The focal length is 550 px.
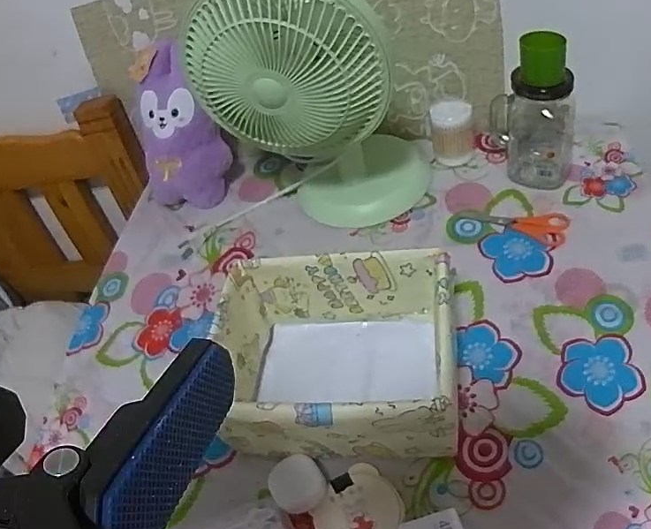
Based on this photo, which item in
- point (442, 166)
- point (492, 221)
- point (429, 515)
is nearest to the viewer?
point (429, 515)

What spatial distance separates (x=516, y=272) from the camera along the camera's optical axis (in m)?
0.543

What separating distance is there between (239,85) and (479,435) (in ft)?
1.249

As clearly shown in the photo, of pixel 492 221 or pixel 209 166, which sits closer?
pixel 492 221

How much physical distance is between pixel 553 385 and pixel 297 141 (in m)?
0.339

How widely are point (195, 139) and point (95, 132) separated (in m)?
0.201

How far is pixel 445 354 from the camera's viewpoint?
0.389 metres

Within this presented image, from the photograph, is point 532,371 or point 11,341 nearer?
point 532,371

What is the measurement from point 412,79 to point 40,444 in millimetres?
655

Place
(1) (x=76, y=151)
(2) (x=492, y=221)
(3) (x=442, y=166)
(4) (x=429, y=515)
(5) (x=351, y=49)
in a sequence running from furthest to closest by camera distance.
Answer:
(1) (x=76, y=151), (3) (x=442, y=166), (2) (x=492, y=221), (5) (x=351, y=49), (4) (x=429, y=515)

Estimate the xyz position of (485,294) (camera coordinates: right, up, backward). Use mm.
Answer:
(160, -32, -534)

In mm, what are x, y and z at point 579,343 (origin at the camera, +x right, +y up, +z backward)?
(232, -80, -464)

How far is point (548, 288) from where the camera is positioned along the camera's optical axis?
51.9 centimetres

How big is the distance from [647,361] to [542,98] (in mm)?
298

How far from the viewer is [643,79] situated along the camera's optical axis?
635 millimetres

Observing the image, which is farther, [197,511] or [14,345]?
[14,345]

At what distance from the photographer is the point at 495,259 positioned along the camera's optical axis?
56.3 centimetres

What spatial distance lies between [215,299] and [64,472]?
550mm

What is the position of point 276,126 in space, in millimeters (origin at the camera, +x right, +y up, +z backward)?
(-50, 133, -523)

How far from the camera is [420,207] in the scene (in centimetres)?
64.6

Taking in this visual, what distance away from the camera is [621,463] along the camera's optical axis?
1.237ft

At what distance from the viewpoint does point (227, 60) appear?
1.540 feet

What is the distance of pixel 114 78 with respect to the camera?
29.35 inches
